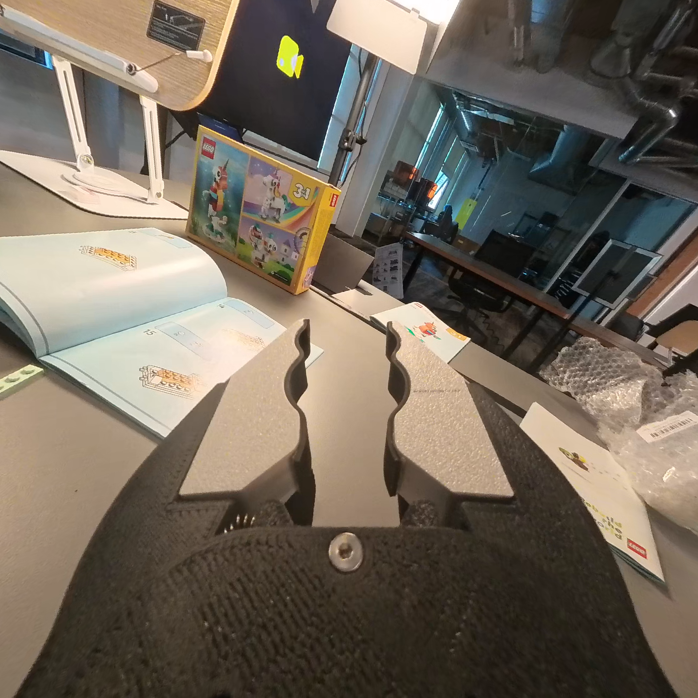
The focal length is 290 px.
Pick the farther one: the open instruction booklet seen at column 113, row 287 or the pale green plate seen at column 19, row 379.
open instruction booklet

How far does the camera sit from the yellow lego box seen at column 260, row 226? Answer in millimetres. Just the number.
383

How far back from the lens is the point at column 408, row 121? Answer in millimetres. Just the number.
4845

What distance separates the point at column 153, row 215 from the camera? Answer in millimetres. Just the number.
441

Does the point at column 637, row 168 appear deeper in the image than the point at column 115, row 103?
Yep.

Say how far the open instruction booklet seen at column 113, row 287 is from the pale green plate seen at column 19, row 379. Answer in millimetres. Just the number.
85

